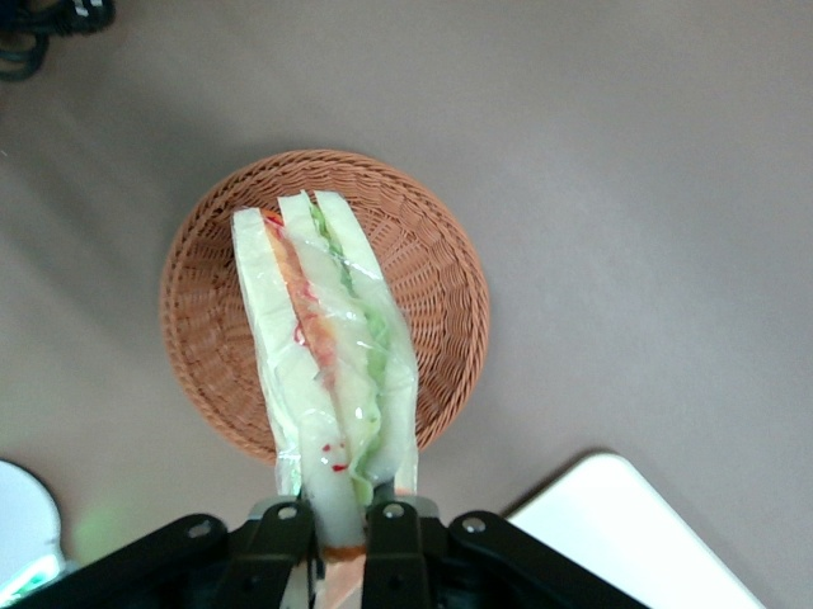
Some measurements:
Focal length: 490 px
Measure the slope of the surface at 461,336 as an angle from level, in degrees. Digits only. 62
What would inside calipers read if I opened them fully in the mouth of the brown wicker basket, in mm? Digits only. 267
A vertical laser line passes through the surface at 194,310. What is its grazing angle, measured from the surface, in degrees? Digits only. 29
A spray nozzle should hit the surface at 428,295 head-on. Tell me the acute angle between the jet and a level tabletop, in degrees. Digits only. 86
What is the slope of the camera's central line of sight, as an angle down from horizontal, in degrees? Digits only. 78
